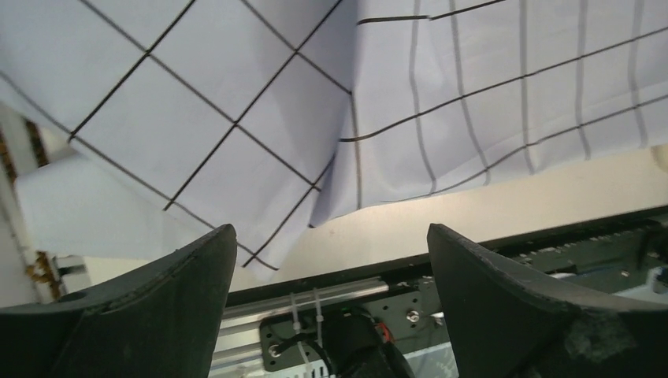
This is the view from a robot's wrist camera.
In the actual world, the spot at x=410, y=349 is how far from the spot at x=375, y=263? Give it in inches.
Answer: 5.9 in
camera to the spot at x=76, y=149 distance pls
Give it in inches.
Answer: 10.2 in
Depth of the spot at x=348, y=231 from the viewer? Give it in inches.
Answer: 14.8 in
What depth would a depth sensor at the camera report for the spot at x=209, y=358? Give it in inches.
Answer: 4.6 in
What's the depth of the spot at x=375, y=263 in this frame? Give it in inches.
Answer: 15.8 in
